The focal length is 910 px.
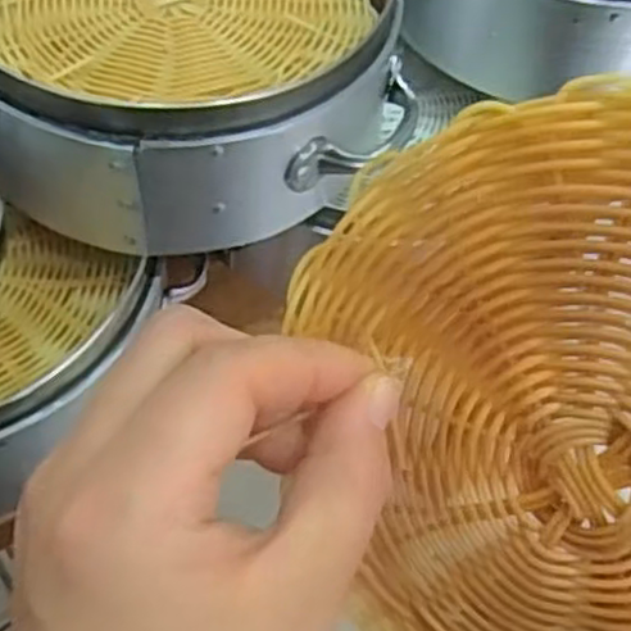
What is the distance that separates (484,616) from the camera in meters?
0.24

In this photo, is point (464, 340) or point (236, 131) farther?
point (236, 131)

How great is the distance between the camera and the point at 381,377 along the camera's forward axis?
0.22m

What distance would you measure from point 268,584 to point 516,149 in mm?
110

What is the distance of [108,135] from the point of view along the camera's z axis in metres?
0.33

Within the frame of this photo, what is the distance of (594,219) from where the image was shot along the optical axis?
201 mm

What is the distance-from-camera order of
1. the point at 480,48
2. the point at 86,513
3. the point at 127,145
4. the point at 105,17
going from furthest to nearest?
the point at 480,48 > the point at 105,17 > the point at 127,145 > the point at 86,513

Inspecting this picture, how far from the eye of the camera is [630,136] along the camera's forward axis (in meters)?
0.19

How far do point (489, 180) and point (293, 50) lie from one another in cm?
18.9

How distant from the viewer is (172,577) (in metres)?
0.18

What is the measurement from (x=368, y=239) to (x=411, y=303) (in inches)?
0.78

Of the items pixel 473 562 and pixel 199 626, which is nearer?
pixel 199 626

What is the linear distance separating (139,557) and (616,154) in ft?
0.42

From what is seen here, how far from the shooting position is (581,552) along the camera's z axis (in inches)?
8.65

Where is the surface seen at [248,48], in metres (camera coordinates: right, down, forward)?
(-0.028, -0.112, 0.375)

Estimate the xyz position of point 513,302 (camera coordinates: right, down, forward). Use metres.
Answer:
(0.046, -0.003, 0.215)

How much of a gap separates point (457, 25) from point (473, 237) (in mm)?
269

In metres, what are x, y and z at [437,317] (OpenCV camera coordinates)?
(0.030, 0.000, 0.226)

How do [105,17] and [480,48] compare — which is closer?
[105,17]

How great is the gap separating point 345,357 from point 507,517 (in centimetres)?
5.6

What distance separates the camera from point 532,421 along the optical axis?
0.707 ft

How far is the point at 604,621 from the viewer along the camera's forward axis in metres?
0.23

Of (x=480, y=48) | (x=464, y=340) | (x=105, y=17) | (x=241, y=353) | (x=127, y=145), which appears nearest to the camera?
(x=241, y=353)
